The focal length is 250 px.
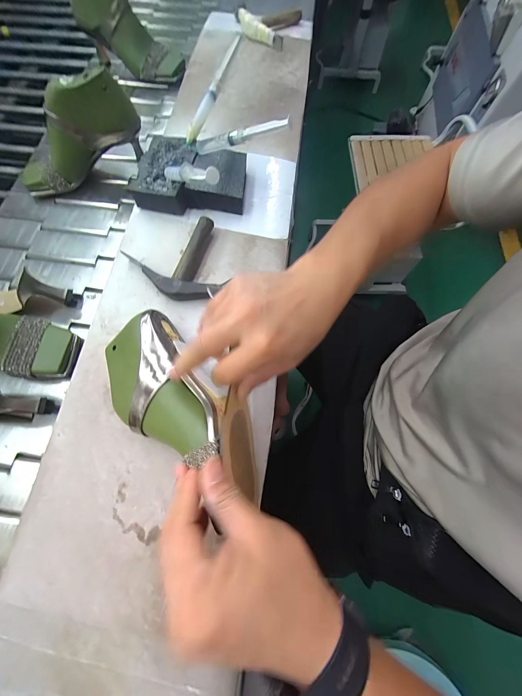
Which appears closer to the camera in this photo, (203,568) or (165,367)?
(203,568)

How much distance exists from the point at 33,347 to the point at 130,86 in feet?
2.296

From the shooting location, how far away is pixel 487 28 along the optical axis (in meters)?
1.045

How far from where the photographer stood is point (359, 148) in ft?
2.800

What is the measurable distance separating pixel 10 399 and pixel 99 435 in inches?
5.50

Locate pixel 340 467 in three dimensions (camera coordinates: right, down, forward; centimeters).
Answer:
(15.3, 23.0, 49.0)

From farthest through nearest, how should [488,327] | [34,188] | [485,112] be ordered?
[485,112] > [34,188] > [488,327]

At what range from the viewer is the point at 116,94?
1.355 ft

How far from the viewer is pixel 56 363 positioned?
1.146 ft

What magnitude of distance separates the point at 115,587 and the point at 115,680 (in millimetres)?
67

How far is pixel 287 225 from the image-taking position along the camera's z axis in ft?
1.310

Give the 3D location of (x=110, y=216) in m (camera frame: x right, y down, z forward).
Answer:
(-0.276, -0.242, 0.467)

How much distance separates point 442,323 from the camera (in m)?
0.413

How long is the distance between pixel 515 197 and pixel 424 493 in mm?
307

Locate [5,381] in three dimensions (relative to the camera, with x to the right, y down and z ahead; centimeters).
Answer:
(-37.1, 4.9, 37.0)

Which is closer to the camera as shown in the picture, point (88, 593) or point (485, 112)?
point (88, 593)

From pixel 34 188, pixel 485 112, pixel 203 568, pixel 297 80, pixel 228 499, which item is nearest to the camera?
pixel 203 568

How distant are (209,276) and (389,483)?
377mm

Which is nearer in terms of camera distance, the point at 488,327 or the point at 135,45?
the point at 488,327

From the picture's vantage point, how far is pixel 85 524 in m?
0.265

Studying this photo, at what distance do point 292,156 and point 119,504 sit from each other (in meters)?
0.604

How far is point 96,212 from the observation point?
1.561ft

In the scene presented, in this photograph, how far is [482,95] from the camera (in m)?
0.970
